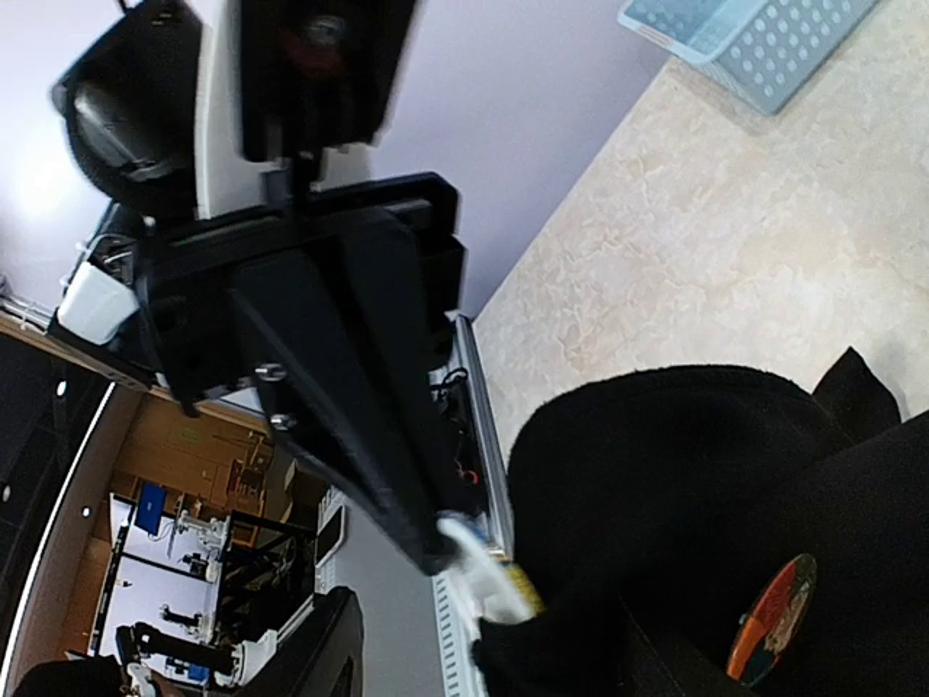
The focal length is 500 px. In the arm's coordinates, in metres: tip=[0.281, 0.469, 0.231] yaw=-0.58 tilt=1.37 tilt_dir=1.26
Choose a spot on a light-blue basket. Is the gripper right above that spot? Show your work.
Light-blue basket: at (759, 47)
Spot straight below the gripper: (474, 604)
Error right in the image: about 0.185 m
Error up in the image: about 0.312 m
Image right, in the arm's axes = (cos(yaw), sin(yaw)) = (cos(-0.58), sin(-0.58)) = (0.836, -0.548)
Image up, in the arm's axes = (-sin(yaw), cos(yaw)) = (0.548, 0.836)
Move = error right * image right + error up * image up = 0.185 * (0.836, -0.548) + 0.312 * (0.548, 0.836) = (0.326, 0.159) m
New position = tip + move = (0.281, 0.469) + (0.326, 0.159) = (0.607, 0.628) m
Length of the move = sqrt(0.326^2 + 0.159^2) = 0.363 m
Lined up (within 0.02 m)? 0.363 >= 0.02, so no
